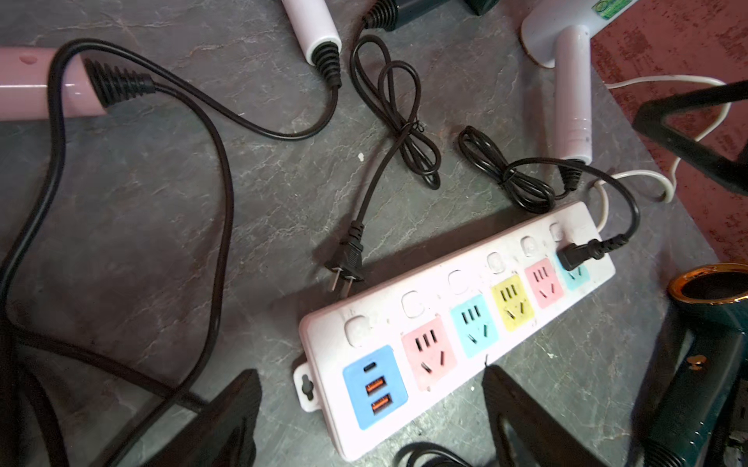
(1) Of the two objects the white power strip and the dark green blow dryer, which is at the smaller distance from the gripper's fingertips?
Solution: the white power strip
(2) is the robot hand on the right or left of the black plug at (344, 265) in this shot?
Solution: right
(3) The black plug is the goal: which vertical direction on screen gets the dark green blow dryer there?
Solution: up
